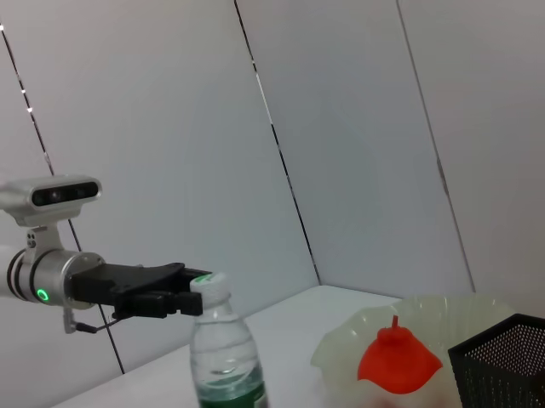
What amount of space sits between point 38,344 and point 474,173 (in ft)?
2.29

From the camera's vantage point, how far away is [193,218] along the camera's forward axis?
93.2cm

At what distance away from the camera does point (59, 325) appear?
2.752 feet

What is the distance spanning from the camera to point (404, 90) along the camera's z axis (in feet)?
2.19

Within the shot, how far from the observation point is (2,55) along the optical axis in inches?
32.03

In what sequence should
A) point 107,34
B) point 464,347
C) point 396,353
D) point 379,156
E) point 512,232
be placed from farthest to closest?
1. point 107,34
2. point 379,156
3. point 512,232
4. point 396,353
5. point 464,347

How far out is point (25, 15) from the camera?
0.82m

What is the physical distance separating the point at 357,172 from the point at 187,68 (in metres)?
0.37

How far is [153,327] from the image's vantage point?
35.40 inches

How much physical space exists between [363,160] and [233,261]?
32.6 centimetres

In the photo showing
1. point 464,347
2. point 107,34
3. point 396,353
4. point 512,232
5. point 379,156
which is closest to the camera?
point 464,347

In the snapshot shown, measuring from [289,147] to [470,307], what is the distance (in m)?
0.48

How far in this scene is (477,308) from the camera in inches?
22.86

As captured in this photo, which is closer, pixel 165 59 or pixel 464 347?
pixel 464 347

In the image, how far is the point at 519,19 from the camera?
1.660 ft

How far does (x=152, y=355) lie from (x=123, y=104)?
0.44m

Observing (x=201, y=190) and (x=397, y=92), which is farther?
(x=201, y=190)

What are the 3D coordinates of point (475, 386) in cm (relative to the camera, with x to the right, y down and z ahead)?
(13.2, 12.2, 34.9)

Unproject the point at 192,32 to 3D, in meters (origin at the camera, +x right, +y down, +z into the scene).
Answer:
(-0.155, -0.311, 0.934)

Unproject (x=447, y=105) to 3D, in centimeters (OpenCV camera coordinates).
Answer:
(20.0, -11.8, 61.5)

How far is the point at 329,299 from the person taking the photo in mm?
920

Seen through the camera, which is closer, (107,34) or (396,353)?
(396,353)

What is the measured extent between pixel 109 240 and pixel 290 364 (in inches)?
14.96
